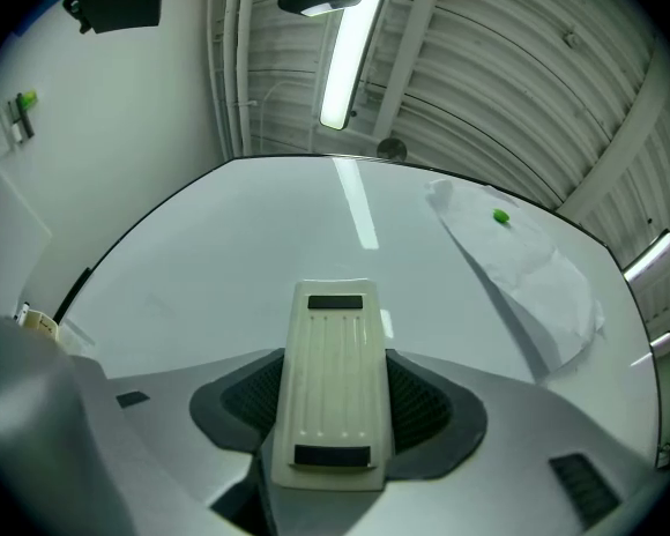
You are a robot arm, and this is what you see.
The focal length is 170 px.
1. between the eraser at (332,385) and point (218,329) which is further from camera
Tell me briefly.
For the eraser at (332,385) versus point (218,329), the deeper object is point (218,329).
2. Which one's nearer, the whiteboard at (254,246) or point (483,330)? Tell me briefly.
Measured from the camera, the closer of the whiteboard at (254,246) and point (483,330) is point (483,330).
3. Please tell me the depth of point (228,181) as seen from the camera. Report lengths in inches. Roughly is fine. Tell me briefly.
From the lens, point (228,181) is about 14 in away.
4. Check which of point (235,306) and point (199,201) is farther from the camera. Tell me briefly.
Between point (235,306) and point (199,201), the one lying at greater depth is point (199,201).
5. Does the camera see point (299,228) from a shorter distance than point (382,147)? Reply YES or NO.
YES
